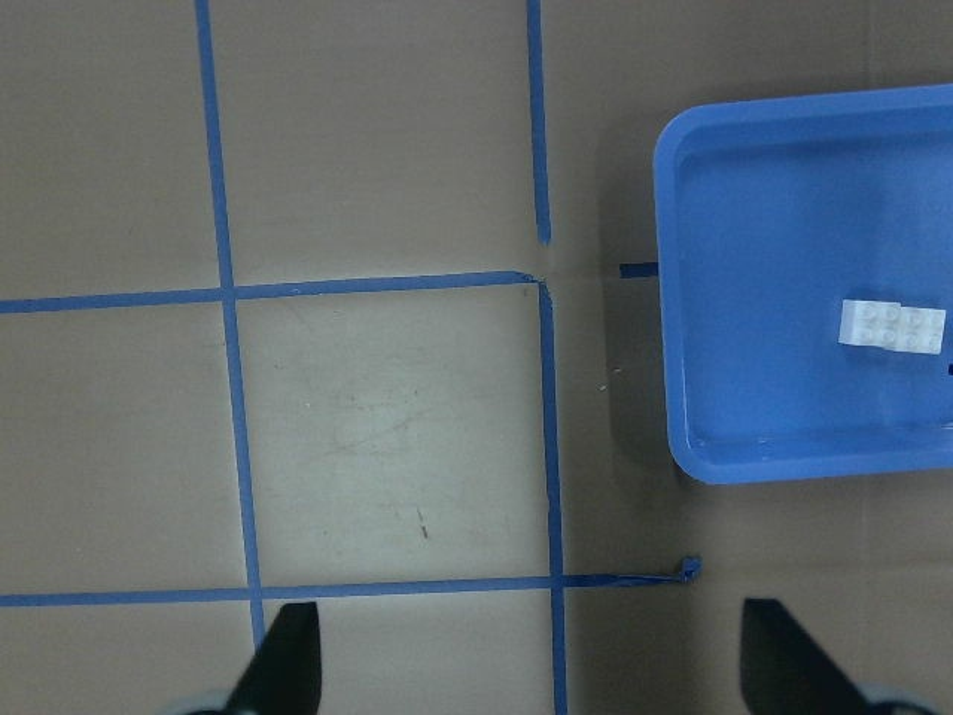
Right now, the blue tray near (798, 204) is 44 cm from the gripper tips.
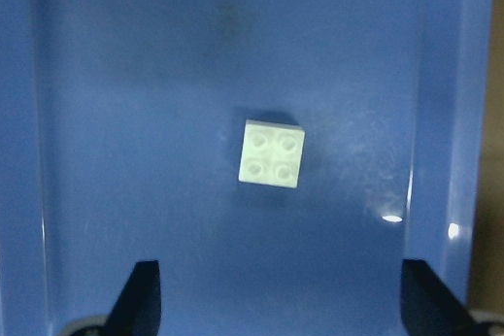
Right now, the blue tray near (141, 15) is 17 cm from the gripper tips.
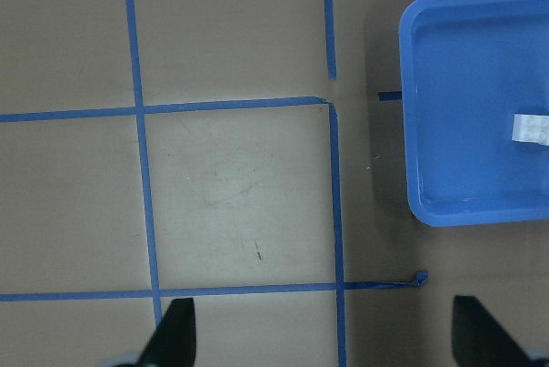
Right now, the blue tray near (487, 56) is 44 cm from the gripper tips.
